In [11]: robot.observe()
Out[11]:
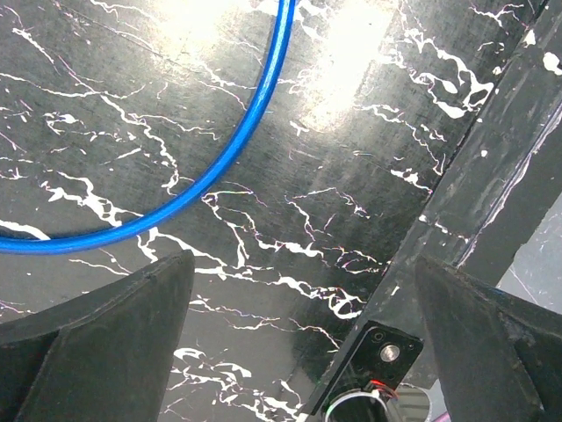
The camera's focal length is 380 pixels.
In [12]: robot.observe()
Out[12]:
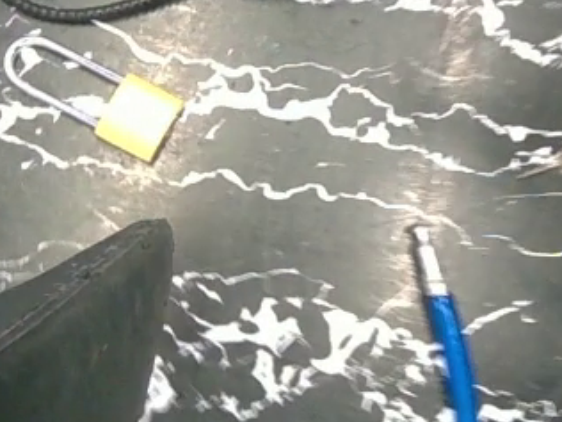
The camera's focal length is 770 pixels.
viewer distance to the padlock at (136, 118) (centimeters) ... 32.7
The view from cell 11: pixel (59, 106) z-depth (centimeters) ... 27.3
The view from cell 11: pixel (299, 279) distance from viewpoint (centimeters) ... 34.0
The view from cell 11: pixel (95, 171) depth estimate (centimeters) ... 29.0
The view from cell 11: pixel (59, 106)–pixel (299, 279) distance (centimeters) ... 22.6
